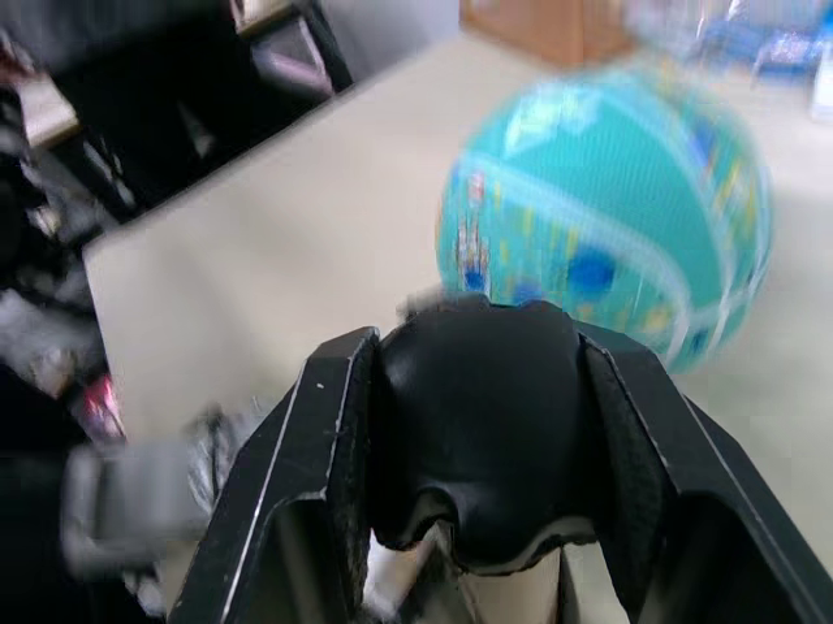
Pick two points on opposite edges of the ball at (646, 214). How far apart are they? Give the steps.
Physical size ~ 15.8 cm
Edges: (464, 148), (769, 259)
Size in pixels = sqrt((769 - 464)**2 + (259 - 148)**2) = 325 px
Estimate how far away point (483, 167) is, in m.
0.251
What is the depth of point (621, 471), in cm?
6.7
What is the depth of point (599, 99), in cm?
22.9
